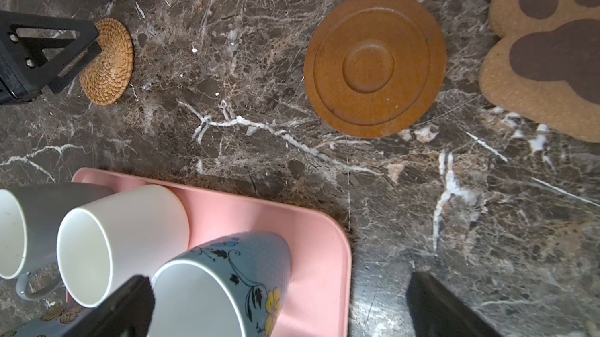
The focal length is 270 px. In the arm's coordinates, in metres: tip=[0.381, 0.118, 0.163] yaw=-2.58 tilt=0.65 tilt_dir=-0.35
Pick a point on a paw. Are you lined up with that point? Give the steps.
Paw: at (579, 33)
Where the gripper would land if lowered vertically: (351, 203)
Offset right in the image: about 0.143 m
Offset up in the image: about 0.113 m
Image right, in the arm's axes = (cos(yaw), sin(yaw)) = (cos(-2.58), sin(-2.58)) = (-0.846, -0.533)
Image up, in the arm's axes = (-sin(yaw), cos(yaw)) = (0.533, -0.846)
Move = offset right * image right + offset up * image up = 0.143 * (-0.846, -0.533) + 0.113 * (0.533, -0.846) = (-0.061, -0.172) m
Goal = tip + move = (0.381, 0.118) + (-0.061, -0.172) = (0.320, -0.054) m
Distance to move = sqrt((-0.061)^2 + (-0.172)^2) = 0.182 m
Lined up (within 0.02 m)? 0.182 >= 0.02, so no
